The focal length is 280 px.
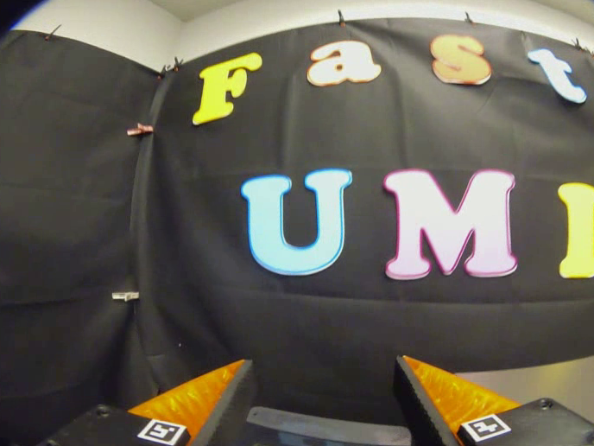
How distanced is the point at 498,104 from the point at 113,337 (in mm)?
1556

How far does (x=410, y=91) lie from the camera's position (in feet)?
2.315

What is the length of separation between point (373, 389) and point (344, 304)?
12.07 inches

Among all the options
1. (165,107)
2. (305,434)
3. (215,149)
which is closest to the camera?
(305,434)

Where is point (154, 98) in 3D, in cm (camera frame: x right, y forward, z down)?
(-66.6, 106.2, -66.3)

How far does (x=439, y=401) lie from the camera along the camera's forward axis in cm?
8.0

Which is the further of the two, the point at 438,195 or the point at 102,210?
the point at 102,210

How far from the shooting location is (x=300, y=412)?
0.706 m

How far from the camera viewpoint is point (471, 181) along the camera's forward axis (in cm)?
62.6

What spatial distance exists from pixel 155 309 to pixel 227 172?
62.7 cm

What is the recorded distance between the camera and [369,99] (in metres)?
0.745

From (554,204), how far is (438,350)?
0.567 meters

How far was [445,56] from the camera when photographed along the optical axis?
671 millimetres

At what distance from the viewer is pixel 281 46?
88.4 cm

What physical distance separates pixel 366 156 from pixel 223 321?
71.0 cm

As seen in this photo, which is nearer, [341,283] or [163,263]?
[341,283]

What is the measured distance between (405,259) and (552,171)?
535mm

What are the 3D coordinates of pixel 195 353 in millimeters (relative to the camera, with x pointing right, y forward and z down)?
(-375, 860, 514)

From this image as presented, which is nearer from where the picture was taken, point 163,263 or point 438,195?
point 438,195

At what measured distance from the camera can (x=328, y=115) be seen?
0.783 m

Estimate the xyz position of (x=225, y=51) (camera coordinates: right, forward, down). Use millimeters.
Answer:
(-329, 983, -857)

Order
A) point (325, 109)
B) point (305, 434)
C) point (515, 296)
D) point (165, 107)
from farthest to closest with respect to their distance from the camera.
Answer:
point (165, 107) → point (325, 109) → point (515, 296) → point (305, 434)

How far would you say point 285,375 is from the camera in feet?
2.423
